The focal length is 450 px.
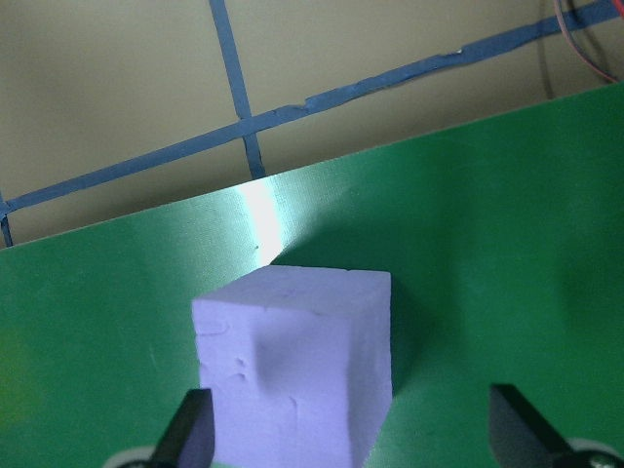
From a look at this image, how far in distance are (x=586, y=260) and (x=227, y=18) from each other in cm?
23.2

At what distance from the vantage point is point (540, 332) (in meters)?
0.172

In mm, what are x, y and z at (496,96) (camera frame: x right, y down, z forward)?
(90, -69, 225)

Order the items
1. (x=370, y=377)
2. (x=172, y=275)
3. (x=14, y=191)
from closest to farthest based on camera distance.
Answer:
(x=370, y=377) → (x=172, y=275) → (x=14, y=191)

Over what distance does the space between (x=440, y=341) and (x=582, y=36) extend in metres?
0.156

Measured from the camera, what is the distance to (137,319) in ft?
0.782

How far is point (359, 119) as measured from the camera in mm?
252

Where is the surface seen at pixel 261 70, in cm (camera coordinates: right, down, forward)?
(-3.2, -9.7, 26.8)

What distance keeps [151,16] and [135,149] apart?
0.285 ft

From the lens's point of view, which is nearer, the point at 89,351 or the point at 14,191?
the point at 89,351

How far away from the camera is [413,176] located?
17.8 centimetres

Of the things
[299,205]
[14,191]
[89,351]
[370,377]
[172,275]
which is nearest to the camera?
[370,377]

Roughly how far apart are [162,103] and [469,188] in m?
0.214

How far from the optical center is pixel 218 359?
15.9 cm

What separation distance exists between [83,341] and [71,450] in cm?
7.4

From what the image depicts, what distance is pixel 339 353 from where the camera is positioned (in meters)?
0.141

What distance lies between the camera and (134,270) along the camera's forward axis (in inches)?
9.19

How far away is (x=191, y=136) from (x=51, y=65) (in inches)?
5.10

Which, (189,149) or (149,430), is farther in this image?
(189,149)

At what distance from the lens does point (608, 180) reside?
0.156m

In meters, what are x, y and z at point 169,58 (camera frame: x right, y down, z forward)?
(-0.094, -0.112, 0.290)

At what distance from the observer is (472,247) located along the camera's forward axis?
6.89 inches
